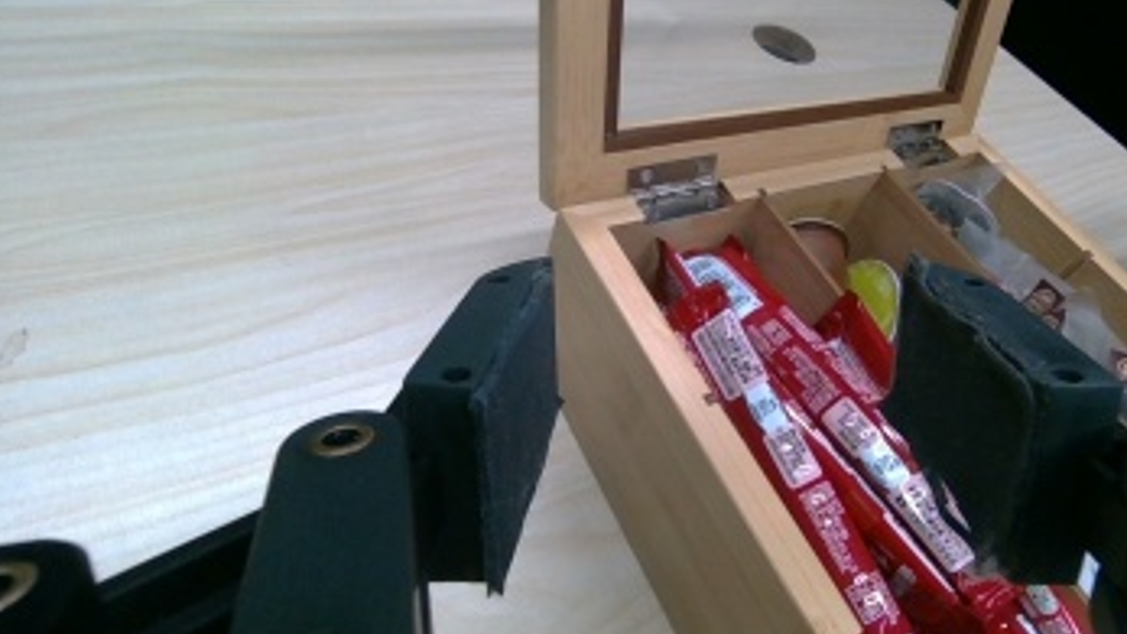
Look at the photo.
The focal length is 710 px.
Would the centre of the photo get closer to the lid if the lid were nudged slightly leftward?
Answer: yes
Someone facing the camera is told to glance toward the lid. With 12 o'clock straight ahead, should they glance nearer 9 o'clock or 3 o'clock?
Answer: 9 o'clock
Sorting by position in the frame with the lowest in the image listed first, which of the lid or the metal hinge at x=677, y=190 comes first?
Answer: the metal hinge
